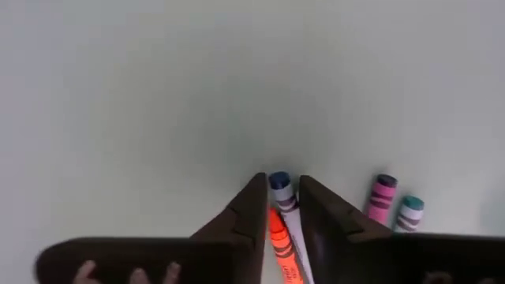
Compute the left/right, up/down and forward/back components of the move to the pink crayon seen at 382,196, in the hand frame. No need to be exact. Write numbers in words. Answer: Fifty millimetres to the right / eleven millimetres down / nine millimetres forward.
need to line the fingers up with the teal crayon seen at 409,213, which way, left or right? Answer: Right.
How far in front of the tool tip does the teal crayon seen at 409,213 sit along the gripper's pointing direction, ignoring sideways offset? No need to be exact. Write numbers in words. Answer: Twelve millimetres.
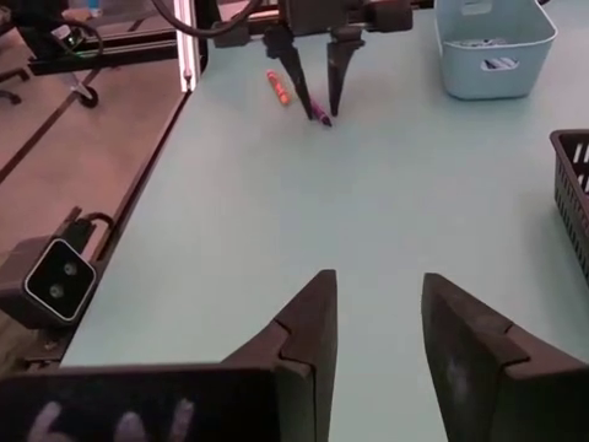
Compute the left/right, up/down and forward/back components of the move to the orange crayon seen at 276,87, in the hand frame. No need to be exact. Write numbers in words. Answer: Eighty-nine millimetres to the left / forty millimetres up / three hundred ninety-five millimetres forward.
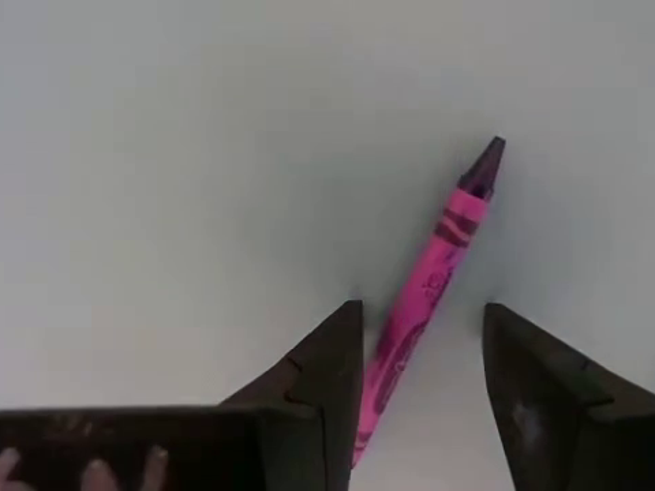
Compute the left/right, up/down and forward/back components of the move to the purple crayon, in the hand frame. No need to be exact. Write numbers in words. Answer: One millimetre to the right / fourteen millimetres up / four millimetres back.
